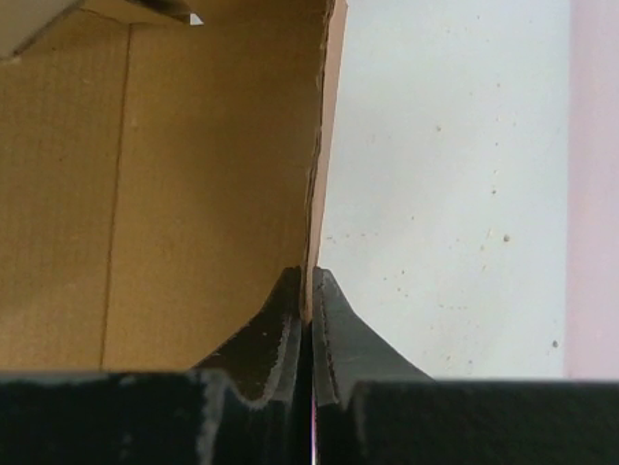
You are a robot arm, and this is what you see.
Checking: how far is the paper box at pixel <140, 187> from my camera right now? I'd say 215mm.
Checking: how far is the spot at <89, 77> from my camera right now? I'd say 203mm.
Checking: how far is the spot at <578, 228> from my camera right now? I'd say 631mm.
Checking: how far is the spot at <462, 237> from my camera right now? I'd say 447mm.
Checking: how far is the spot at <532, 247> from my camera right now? I'd say 567mm.
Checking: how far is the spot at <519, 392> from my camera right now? I'd say 33mm.
